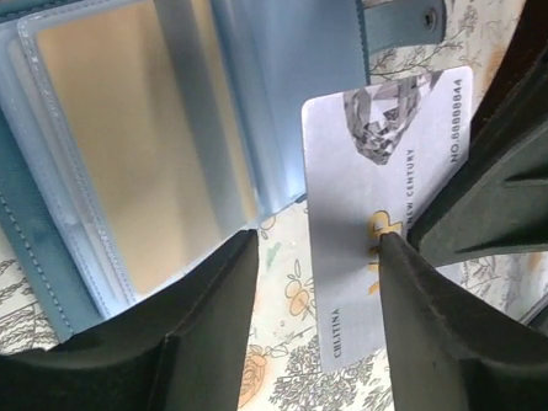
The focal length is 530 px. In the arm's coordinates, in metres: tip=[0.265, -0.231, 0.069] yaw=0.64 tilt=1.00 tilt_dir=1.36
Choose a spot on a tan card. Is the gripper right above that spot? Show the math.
Tan card: at (176, 197)
Going straight down, the gripper lands at: (319, 239)
Gap right in the image: about -0.011 m
Gap up in the image: about 0.005 m
Image right, in the arm's axes = (cos(yaw), sin(yaw)) = (cos(0.64), sin(0.64)) = (0.802, 0.597)
Image up, in the arm's axes = (-sin(yaw), cos(yaw)) = (-0.597, 0.802)
Move = gap right * image right + gap up * image up = -0.011 * (0.802, 0.597) + 0.005 * (-0.597, 0.802) = (-0.012, -0.003) m
Goal = tip + move = (0.265, -0.231) + (-0.012, -0.003) = (0.253, -0.234) m
Distance to move = sqrt((-0.012)^2 + (-0.003)^2) = 0.012 m
Lined up (within 0.02 m)? 0.012 < 0.02, so yes
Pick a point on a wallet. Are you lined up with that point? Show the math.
Wallet: at (122, 84)
Going straight down, the gripper lands at: (319, 239)
Gap right in the image: about -0.027 m
Gap up in the image: about 0.043 m
Image right, in the arm's axes = (cos(yaw), sin(yaw)) = (cos(0.64), sin(0.64)) = (0.802, 0.597)
Image up, in the arm's axes = (-sin(yaw), cos(yaw)) = (-0.597, 0.802)
Move = gap right * image right + gap up * image up = -0.027 * (0.802, 0.597) + 0.043 * (-0.597, 0.802) = (-0.047, 0.018) m
Goal = tip + move = (0.265, -0.231) + (-0.047, 0.018) = (0.218, -0.213) m
Distance to move = sqrt((-0.047)^2 + 0.018^2) = 0.050 m
Lined up (within 0.02 m)? 0.050 >= 0.02, so no
